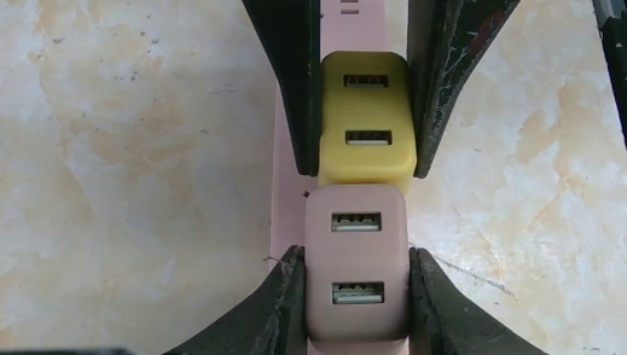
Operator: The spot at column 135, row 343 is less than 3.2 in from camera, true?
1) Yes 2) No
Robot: 2) No
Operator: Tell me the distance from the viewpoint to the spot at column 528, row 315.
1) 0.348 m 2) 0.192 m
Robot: 2) 0.192 m
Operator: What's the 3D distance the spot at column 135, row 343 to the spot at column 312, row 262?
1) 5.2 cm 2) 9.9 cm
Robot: 2) 9.9 cm
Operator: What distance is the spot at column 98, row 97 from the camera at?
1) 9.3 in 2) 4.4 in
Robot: 1) 9.3 in
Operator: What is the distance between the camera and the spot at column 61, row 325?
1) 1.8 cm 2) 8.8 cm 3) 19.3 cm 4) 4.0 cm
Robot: 3) 19.3 cm
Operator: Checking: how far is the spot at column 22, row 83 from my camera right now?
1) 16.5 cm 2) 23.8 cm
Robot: 2) 23.8 cm
